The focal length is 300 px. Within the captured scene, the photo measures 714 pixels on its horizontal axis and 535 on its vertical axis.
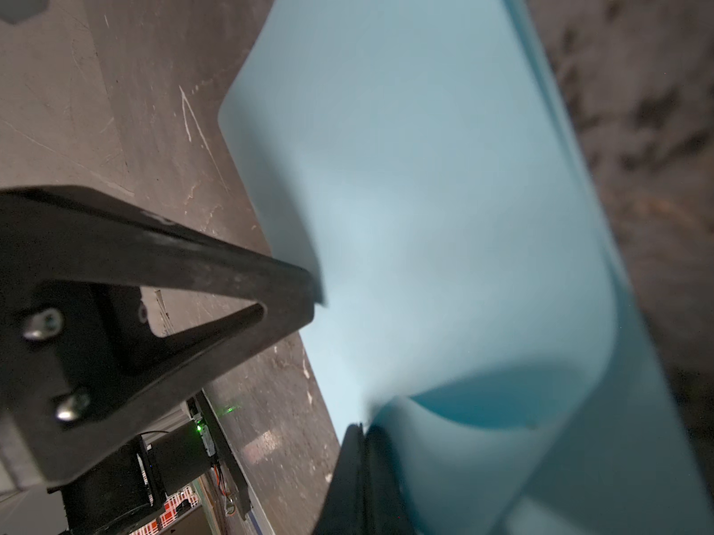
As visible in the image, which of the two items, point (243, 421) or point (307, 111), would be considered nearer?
point (307, 111)

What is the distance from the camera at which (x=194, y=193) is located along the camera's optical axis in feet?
0.612

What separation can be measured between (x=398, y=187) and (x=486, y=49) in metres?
0.026

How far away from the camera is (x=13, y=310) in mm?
65

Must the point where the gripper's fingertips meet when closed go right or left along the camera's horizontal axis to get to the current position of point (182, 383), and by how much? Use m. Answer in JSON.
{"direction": "left", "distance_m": 0.051}

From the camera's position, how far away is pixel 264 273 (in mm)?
88

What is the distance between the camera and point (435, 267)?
0.061 meters

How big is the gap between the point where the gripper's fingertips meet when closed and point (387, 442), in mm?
13

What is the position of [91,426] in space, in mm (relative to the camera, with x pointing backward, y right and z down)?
(-77, -66, 37)

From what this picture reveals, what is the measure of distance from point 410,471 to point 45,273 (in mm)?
96

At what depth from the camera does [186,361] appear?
86 millimetres

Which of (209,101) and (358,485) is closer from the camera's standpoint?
(358,485)

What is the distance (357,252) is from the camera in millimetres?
79

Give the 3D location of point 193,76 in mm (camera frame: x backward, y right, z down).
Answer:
(-138, -74, -81)

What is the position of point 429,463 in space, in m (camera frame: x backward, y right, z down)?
(-0.076, 0.018, 0.047)

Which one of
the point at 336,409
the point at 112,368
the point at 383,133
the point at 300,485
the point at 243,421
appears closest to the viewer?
the point at 383,133

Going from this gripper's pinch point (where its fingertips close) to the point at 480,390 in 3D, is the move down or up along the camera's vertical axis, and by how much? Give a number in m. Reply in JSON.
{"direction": "up", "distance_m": 0.027}

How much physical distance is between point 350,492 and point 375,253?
50mm

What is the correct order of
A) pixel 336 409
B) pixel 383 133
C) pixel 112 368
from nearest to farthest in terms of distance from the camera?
pixel 383 133 < pixel 112 368 < pixel 336 409

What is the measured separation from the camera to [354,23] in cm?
6.0

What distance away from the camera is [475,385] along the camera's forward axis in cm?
6.1

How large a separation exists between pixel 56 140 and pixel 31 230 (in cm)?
54.7

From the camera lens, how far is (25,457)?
2.81 inches

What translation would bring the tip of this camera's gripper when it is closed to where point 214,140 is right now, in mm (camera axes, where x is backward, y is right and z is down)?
(-44, -66, -105)

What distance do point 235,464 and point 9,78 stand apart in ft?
1.752

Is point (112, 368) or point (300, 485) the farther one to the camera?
point (300, 485)

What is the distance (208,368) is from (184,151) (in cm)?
14.4
